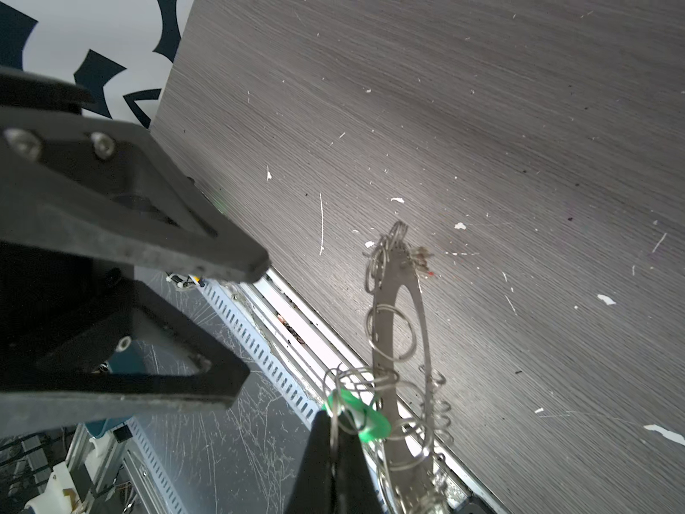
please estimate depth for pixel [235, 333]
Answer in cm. approximately 46.3 centimeters
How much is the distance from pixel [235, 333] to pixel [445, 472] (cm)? approximately 34.1 centimeters
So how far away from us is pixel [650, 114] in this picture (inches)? approximately 9.8 inches
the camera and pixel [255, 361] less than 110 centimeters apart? yes
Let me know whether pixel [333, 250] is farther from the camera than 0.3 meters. yes
